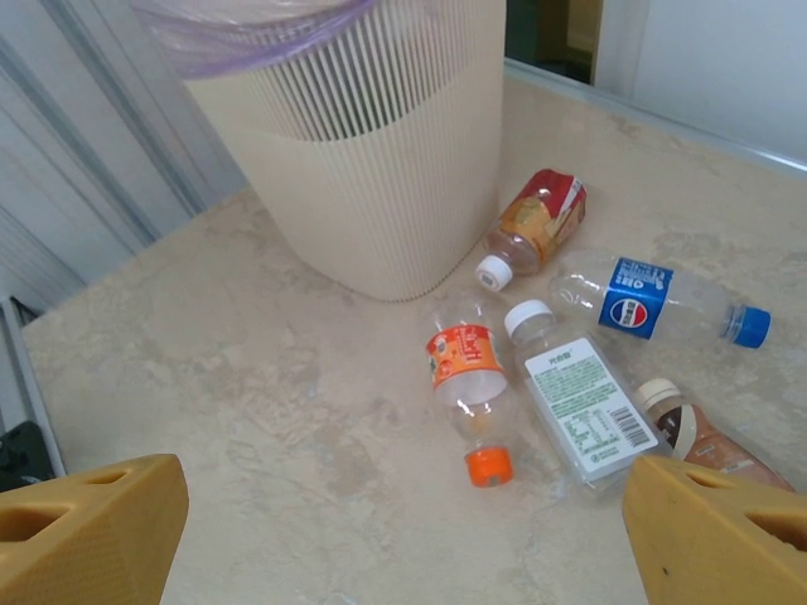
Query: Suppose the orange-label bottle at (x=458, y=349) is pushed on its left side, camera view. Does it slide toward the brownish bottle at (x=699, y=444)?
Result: yes
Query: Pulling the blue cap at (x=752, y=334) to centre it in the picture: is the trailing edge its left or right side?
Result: right
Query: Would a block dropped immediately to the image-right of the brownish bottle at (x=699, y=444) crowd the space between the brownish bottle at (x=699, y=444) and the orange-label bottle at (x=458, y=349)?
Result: no
